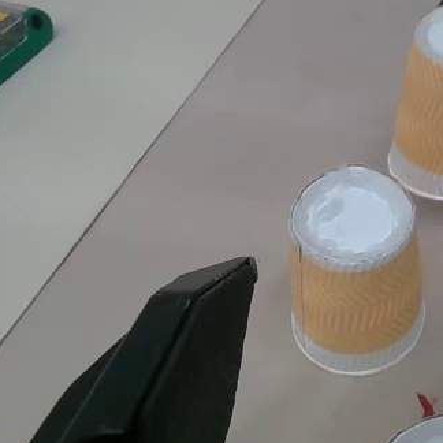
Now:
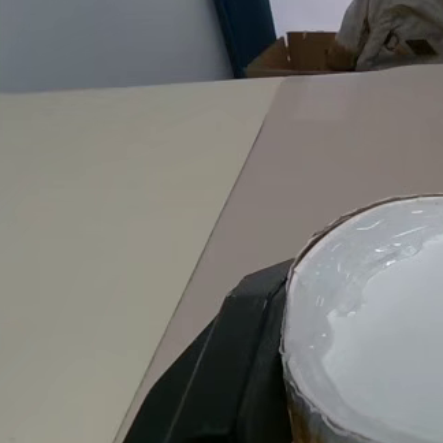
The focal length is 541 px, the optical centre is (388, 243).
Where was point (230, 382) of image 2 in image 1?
on the gripper
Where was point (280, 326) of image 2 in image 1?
on the gripper
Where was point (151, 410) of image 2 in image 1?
on the gripper
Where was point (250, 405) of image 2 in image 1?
on the gripper
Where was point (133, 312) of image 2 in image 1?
[194, 41]
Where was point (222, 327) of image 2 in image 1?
on the gripper
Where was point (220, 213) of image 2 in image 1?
out of view
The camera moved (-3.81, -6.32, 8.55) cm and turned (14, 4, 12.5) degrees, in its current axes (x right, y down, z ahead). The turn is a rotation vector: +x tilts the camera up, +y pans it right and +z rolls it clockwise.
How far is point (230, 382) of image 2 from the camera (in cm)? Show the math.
In image 1: it moves with the camera, so can't triangulate
Depth by eye ≈ 6.3 cm
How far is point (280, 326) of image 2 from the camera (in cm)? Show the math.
In image 1: it moves with the camera, so can't triangulate
Depth by eye ≈ 7.6 cm
